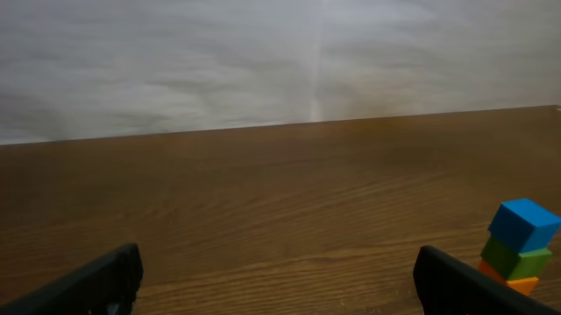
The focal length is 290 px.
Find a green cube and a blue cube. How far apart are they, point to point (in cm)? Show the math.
Green cube: pixel (517, 266), depth ≈ 21.4 cm
Blue cube: pixel (524, 224), depth ≈ 20.4 cm
Gap in the image plane ≈ 3.4 cm
Depth gap = 21.4 - 20.4 = 1.0 cm
Straight-line distance = √(gap in the image plane² + depth gap²) = √(3.4² + 1.0²) = 3.5 cm
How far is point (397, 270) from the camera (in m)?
0.306
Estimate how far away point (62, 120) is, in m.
0.561
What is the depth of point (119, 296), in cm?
8.9
